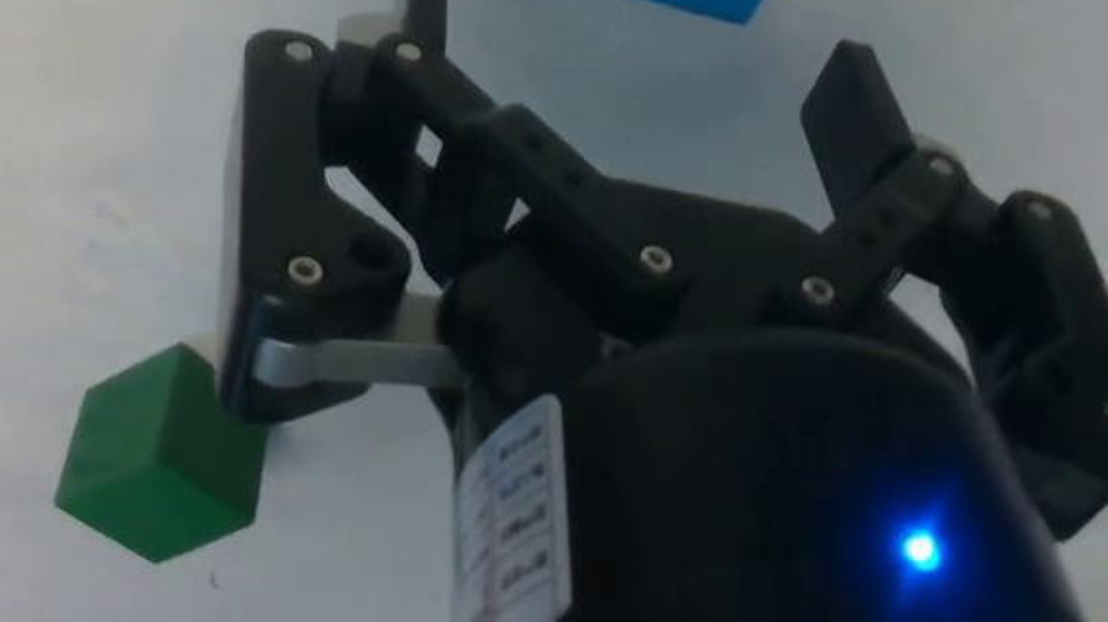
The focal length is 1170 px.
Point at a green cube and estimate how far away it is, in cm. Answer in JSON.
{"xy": [164, 468], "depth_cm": 39.2}
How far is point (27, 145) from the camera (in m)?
0.36
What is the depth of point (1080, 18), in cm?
33.7
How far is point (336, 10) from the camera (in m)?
0.33
